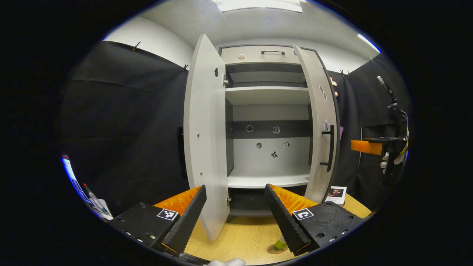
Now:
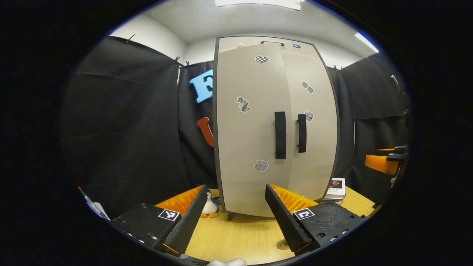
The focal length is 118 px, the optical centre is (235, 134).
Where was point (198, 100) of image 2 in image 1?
hidden
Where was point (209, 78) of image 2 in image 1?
hidden
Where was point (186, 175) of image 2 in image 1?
hidden
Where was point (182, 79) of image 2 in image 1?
hidden
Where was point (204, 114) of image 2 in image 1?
hidden
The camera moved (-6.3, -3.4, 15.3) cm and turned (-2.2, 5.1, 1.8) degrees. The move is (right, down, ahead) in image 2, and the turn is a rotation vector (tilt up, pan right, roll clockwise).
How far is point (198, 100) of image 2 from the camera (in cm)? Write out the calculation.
Match in image 1: hidden, so can't triangulate
Depth ≈ 94.3 cm
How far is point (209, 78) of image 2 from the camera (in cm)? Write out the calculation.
Match in image 1: hidden, so can't triangulate
Depth ≈ 92.5 cm
